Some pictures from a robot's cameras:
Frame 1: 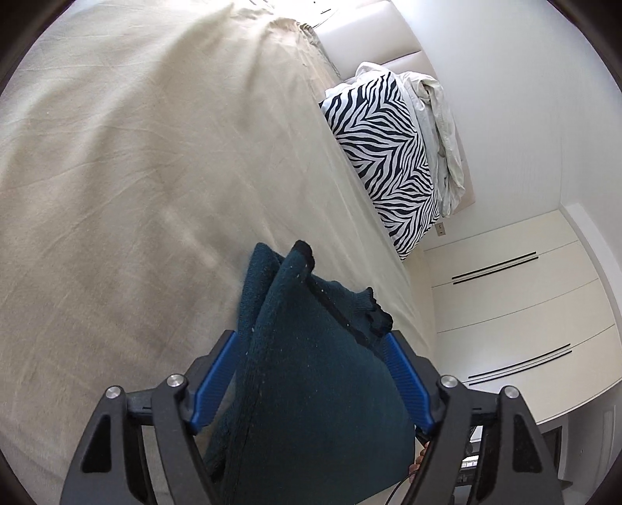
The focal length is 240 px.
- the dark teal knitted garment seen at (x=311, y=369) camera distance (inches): 7
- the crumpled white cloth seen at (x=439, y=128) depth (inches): 25
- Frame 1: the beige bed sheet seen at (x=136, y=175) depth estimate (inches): 4
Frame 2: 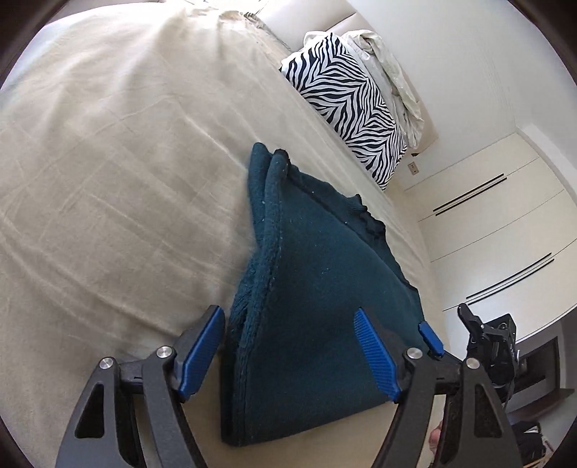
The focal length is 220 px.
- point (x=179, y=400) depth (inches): 2
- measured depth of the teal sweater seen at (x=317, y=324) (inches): 6
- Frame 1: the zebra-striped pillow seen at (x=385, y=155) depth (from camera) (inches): 23
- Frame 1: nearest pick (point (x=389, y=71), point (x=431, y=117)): point (x=389, y=71)
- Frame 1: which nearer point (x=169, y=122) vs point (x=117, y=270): point (x=117, y=270)
